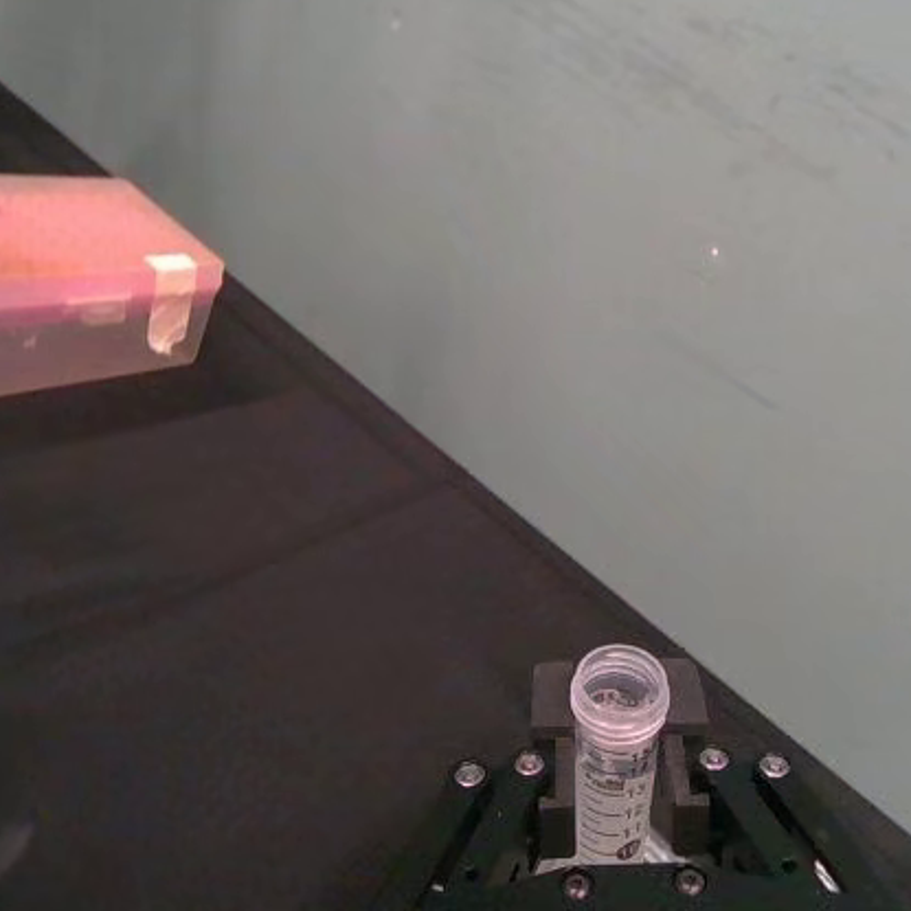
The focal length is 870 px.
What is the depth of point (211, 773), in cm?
26.2
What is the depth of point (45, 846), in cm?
23.0
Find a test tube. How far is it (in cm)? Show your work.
Position in the image: (620, 696)
Opposite edges: (576, 755), (657, 755)
Size in pixels = 657 − 576 = 81 px
Actual size ≈ 1.3 cm
Depth = focal length × actual size / size in pixels = 870 × 1.3 / 81 = 14.0 cm
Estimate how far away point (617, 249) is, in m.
0.735
